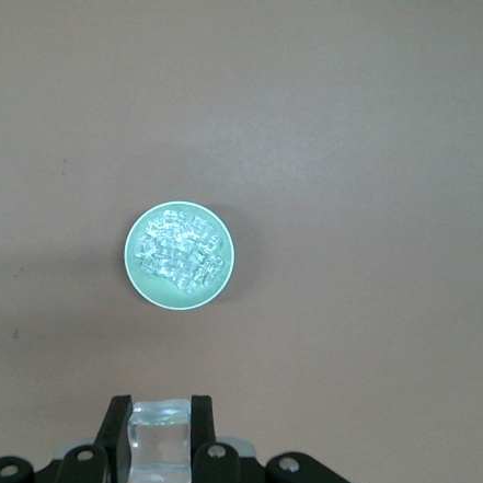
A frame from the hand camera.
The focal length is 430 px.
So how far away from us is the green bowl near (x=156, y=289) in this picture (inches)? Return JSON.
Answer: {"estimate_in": 21.6}
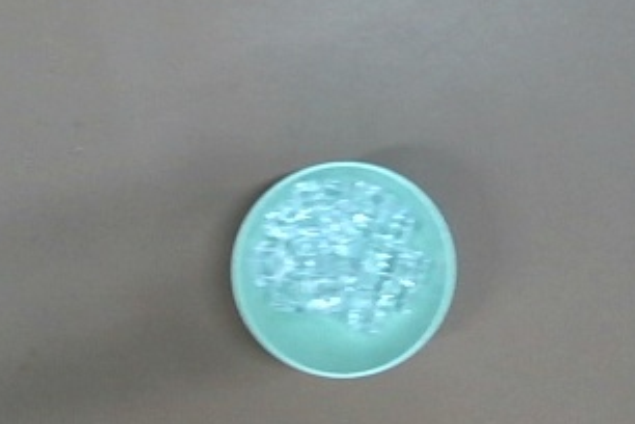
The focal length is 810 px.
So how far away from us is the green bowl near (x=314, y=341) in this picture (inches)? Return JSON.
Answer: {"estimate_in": 20.4}
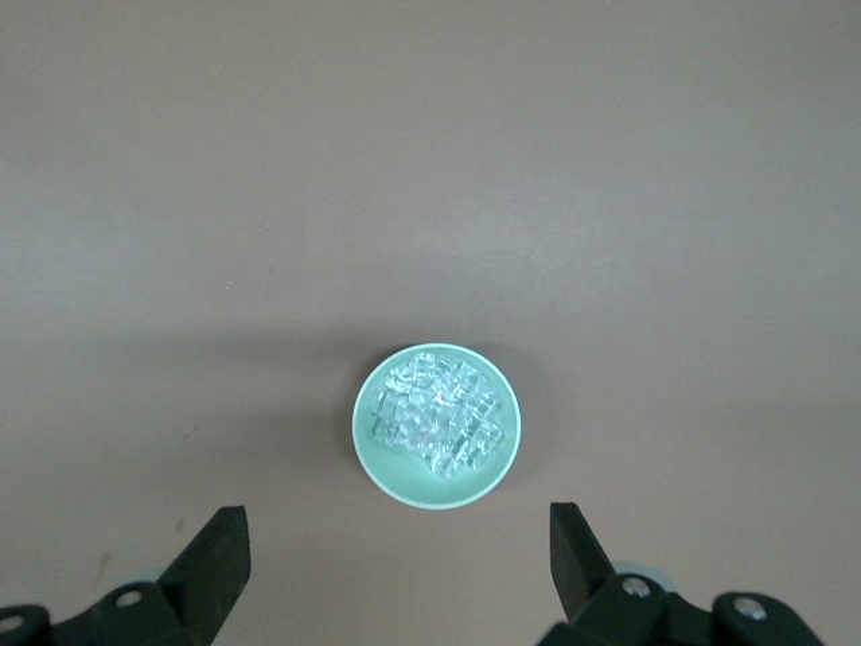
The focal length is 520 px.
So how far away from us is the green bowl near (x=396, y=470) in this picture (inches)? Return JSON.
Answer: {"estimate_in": 17.3}
